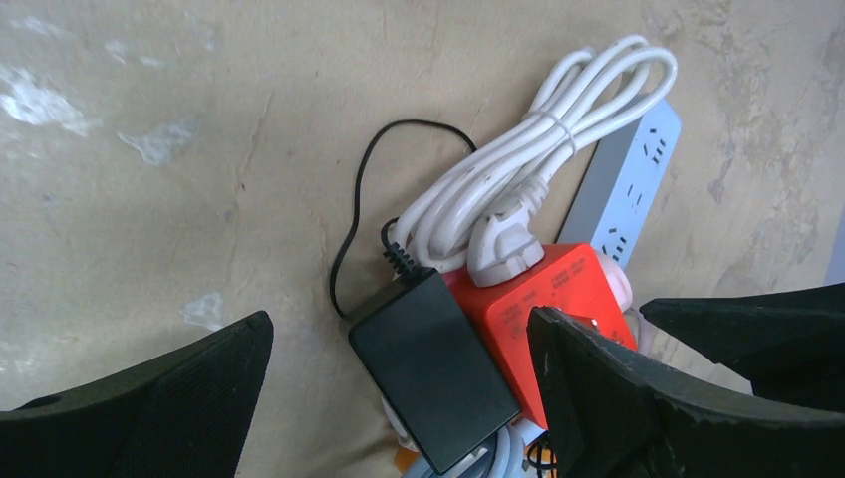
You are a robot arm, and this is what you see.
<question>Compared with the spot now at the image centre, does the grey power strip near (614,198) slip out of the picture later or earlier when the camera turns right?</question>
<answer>later</answer>
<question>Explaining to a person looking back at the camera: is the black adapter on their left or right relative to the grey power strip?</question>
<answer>right</answer>
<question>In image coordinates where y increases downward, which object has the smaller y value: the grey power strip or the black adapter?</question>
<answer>the grey power strip</answer>
